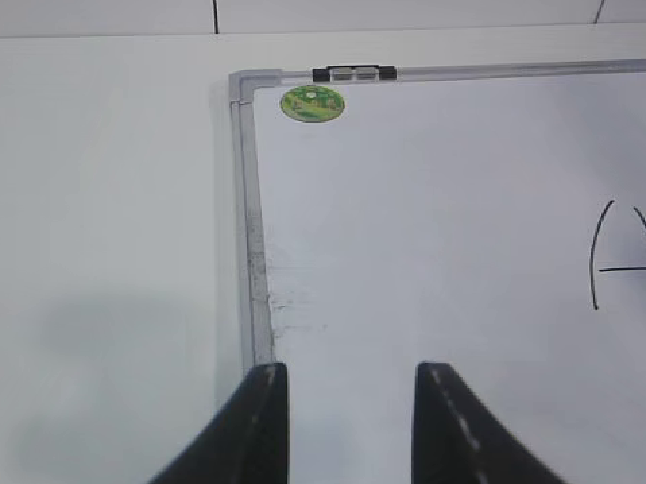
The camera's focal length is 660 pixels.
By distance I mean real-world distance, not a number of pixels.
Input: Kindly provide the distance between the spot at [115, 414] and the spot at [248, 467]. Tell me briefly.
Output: About 306 millimeters.
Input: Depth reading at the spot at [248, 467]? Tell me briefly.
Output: Maybe 83 millimeters.
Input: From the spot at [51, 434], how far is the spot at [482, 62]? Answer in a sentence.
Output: I get 481 millimeters.
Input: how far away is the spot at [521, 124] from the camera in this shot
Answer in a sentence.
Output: It's 556 millimeters away.
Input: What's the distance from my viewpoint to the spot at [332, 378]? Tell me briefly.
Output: Roughly 380 millimeters from the viewpoint.
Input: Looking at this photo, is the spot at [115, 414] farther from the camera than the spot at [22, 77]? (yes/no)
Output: no
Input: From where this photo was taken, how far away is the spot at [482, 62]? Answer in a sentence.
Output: It's roughly 624 millimeters from the lens.
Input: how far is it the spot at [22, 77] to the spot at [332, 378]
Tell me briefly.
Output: Around 400 millimeters.
